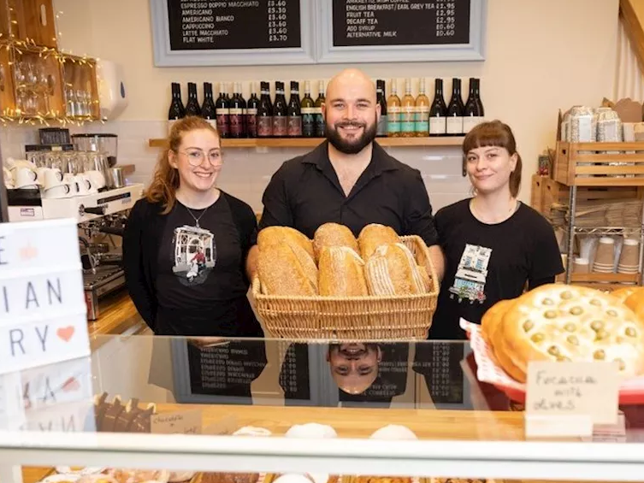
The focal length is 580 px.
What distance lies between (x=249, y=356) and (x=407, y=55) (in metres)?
2.84

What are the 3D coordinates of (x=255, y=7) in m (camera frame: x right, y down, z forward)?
(-0.42, -1.50, 3.69)

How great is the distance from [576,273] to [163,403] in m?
2.61

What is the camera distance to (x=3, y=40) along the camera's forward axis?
2706 millimetres

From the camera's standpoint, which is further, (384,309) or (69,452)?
(384,309)

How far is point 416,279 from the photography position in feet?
4.57

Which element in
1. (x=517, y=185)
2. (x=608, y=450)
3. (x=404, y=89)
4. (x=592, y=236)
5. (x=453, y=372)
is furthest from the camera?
(x=404, y=89)

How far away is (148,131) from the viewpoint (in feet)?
13.1

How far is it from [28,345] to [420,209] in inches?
60.7

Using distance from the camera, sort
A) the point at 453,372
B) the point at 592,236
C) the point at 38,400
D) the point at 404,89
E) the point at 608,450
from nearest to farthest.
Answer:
the point at 608,450 → the point at 38,400 → the point at 453,372 → the point at 592,236 → the point at 404,89

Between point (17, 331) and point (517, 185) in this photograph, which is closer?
point (17, 331)

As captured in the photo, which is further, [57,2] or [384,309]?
[57,2]

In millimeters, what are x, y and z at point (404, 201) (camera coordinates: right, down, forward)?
(321, -156, 2216)

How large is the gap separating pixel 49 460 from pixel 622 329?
0.83 metres

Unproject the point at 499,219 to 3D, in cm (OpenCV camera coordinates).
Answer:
(63, -8, 200)

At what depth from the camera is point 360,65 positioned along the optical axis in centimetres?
371

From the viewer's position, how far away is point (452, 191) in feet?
12.4

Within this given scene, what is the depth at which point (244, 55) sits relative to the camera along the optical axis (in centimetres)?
377

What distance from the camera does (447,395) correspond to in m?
1.03

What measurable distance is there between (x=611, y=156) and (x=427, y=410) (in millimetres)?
2327

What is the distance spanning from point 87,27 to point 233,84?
3.39ft

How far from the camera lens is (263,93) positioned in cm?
380

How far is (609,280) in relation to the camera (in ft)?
10.0
